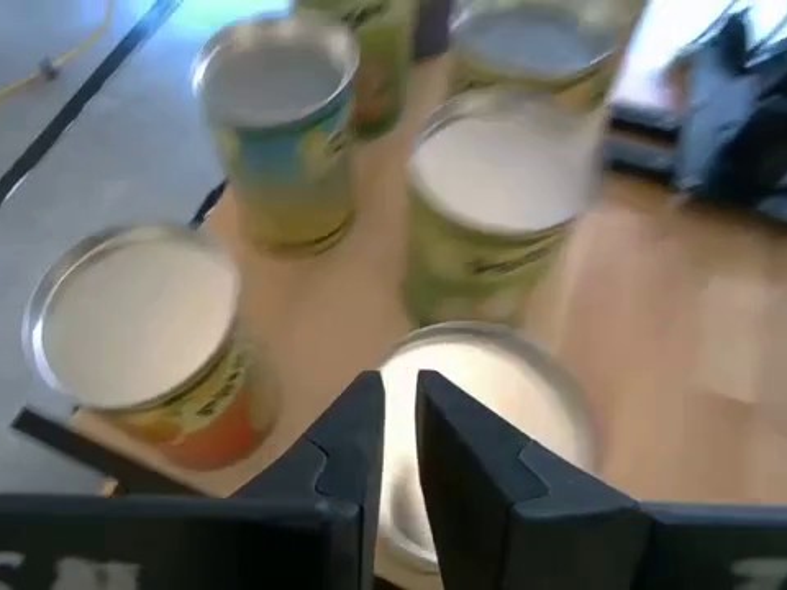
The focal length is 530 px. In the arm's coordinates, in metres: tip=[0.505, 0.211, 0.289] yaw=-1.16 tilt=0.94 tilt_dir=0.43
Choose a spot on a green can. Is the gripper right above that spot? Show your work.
Green can: pixel (502, 161)
Going straight down, the gripper lands at: (374, 573)
Gap right in the image ≈ 0.045 m
Gap up in the image ≈ 0.107 m
Image right, in the arm's axes = (cos(yaw), sin(yaw)) = (cos(-1.16), sin(-1.16)) = (0.399, -0.917)
Image up, in the arm's axes = (-sin(yaw), cos(yaw)) = (0.917, 0.399)
Move = gap right · image right + gap up · image up = 0.045 · (0.399, -0.917) + 0.107 · (0.917, 0.399) = (0.116, 0.001) m
Target = tip + move = (0.505, 0.211) + (0.116, 0.001) = (0.621, 0.212) m
Distance to move = √(0.116² + 0.001²) = 0.116 m
Lined up (within 0.02 m)? 0.116 ≥ 0.02, so no
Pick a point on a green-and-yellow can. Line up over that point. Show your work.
Green-and-yellow can: pixel (277, 64)
Going straight down, the gripper lands at: (374, 573)
Gap right in the image ≈ -0.041 m
Gap up in the image ≈ 0.165 m
Image right, in the arm's axes = (cos(yaw), sin(yaw)) = (cos(-1.16), sin(-1.16)) = (0.399, -0.917)
Image up, in the arm's axes = (-sin(yaw), cos(yaw)) = (0.917, 0.399)
Move = gap right · image right + gap up · image up = -0.041 · (0.399, -0.917) + 0.165 · (0.917, 0.399) = (0.135, 0.103) m
Target = tip + move = (0.505, 0.211) + (0.135, 0.103) = (0.640, 0.314) m
Distance to move = √(0.135² + 0.103²) = 0.170 m
Lined up before the move (within 0.02 m)? 0.170 ≥ 0.02, so no
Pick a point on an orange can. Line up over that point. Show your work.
Orange can: pixel (138, 346)
Going straight down, the gripper lands at: (374, 573)
Gap right in the image ≈ -0.077 m
Gap up in the image ≈ 0.036 m
Image right, in the arm's axes = (cos(yaw), sin(yaw)) = (cos(-1.16), sin(-1.16)) = (0.399, -0.917)
Image up, in the arm's axes = (-sin(yaw), cos(yaw)) = (0.917, 0.399)
Move = gap right · image right + gap up · image up = -0.077 · (0.399, -0.917) + 0.036 · (0.917, 0.399) = (0.002, 0.085) m
Target = tip + move = (0.505, 0.211) + (0.002, 0.085) = (0.507, 0.296) m
Distance to move = √(0.002² + 0.085²) = 0.085 m
Lined up before the move (within 0.02 m)? 0.085 ≥ 0.02, so no
